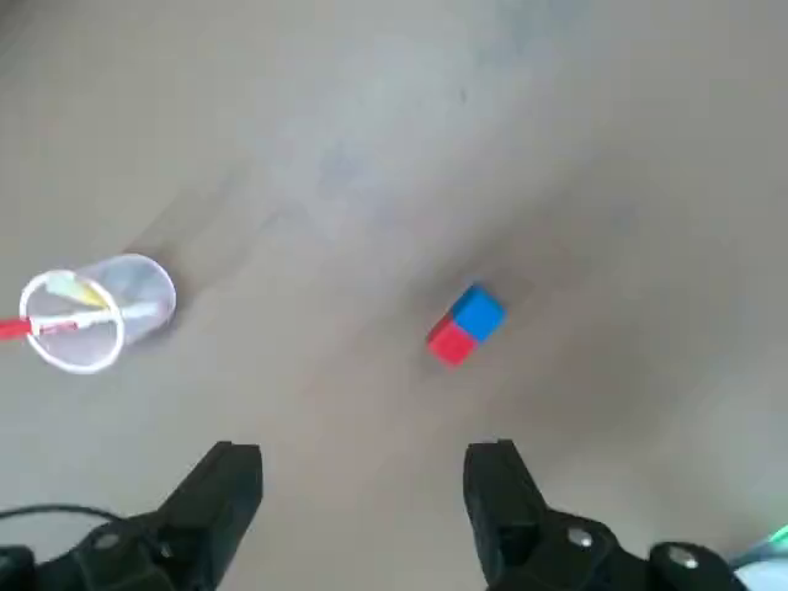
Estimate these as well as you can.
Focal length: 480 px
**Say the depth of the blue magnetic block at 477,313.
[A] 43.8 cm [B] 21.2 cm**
[A]

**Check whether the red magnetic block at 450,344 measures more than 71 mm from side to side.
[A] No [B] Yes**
[A]

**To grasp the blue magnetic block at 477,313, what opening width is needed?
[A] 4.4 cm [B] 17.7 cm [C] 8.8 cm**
[A]

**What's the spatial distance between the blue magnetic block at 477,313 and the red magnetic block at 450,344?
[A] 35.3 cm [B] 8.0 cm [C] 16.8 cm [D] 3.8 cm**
[D]

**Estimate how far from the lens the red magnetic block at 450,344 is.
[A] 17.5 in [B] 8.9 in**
[A]

